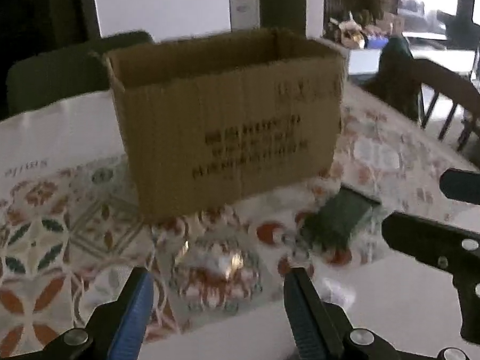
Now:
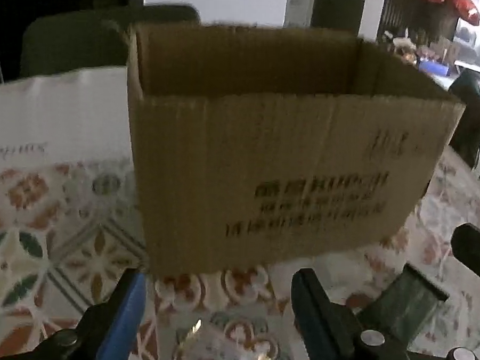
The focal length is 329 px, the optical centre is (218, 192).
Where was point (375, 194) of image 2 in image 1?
[295, 132]
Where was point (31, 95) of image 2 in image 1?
[23, 126]
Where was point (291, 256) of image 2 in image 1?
[247, 193]
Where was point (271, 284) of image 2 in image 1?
[236, 214]
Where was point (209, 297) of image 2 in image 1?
[191, 229]
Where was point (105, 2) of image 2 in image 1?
[67, 41]
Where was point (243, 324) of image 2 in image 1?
[219, 242]
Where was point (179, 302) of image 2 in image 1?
[170, 236]
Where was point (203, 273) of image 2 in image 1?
[185, 215]
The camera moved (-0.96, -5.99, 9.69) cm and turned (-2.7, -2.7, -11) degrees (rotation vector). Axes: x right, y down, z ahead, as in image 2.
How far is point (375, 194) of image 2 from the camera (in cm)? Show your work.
Match in image 1: (295, 132)
Lens distortion: too large to triangulate
Depth by eye ≈ 22.3 cm
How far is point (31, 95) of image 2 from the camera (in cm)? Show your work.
Match in image 1: (23, 126)
Lens distortion: too large to triangulate
Depth by eye ≈ 47.8 cm
